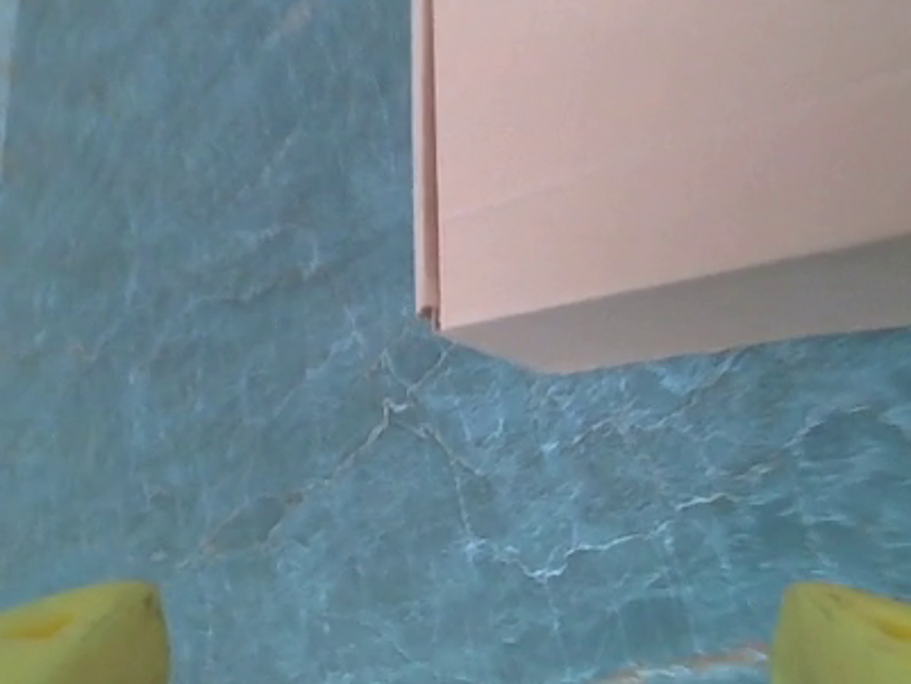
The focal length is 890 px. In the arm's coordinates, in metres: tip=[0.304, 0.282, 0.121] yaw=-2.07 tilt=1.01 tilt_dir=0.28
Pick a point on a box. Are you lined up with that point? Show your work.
Box: at (800, 46)
Spot straight below the gripper: (896, 557)
Error right in the image ≈ 0.011 m (as if seen from straight overhead; perspective puts the point's pixel left of the landing spot)
Error up in the image ≈ 0.081 m
Image right, in the arm's axes = (cos(yaw), sin(yaw)) = (cos(-2.07), sin(-2.07)) = (-0.479, -0.878)
Image up, in the arm's axes = (-sin(yaw), cos(yaw)) = (0.878, -0.479)
Move = error right · image right + error up · image up = 0.011 · (-0.479, -0.878) + 0.081 · (0.878, -0.479) = (0.066, -0.048) m
Goal = tip + move = (0.304, 0.282) + (0.066, -0.048) = (0.370, 0.234) m
Distance to move = √(0.066² + (-0.048)²) = 0.082 m
Lined up (within 0.02 m)? 0.082 ≥ 0.02, so no
